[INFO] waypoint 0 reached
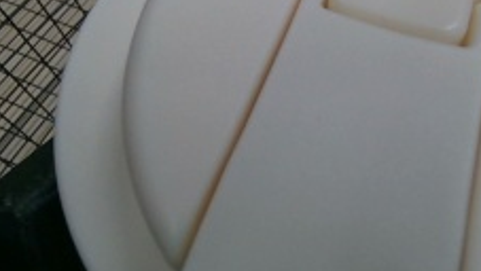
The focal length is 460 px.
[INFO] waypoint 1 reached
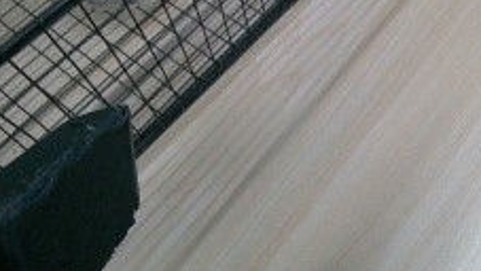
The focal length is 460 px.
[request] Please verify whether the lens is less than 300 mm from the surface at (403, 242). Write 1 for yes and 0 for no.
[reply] 1
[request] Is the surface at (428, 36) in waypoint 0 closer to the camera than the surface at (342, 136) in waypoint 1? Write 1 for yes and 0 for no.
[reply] 1
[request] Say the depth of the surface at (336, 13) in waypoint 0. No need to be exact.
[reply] Roughly 60 mm.
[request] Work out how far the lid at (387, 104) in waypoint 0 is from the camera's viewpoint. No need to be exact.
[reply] Roughly 54 mm.
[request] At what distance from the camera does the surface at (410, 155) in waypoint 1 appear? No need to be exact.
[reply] Roughly 219 mm.
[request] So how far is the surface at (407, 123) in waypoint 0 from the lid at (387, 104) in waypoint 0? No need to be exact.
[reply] Roughly 3 mm.
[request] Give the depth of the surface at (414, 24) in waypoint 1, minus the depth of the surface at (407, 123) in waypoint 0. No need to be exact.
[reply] 194 mm.
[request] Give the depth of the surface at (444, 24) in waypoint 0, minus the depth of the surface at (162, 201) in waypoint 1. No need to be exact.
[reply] -172 mm.
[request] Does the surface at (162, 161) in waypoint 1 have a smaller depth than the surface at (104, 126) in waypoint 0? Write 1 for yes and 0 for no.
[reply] 0
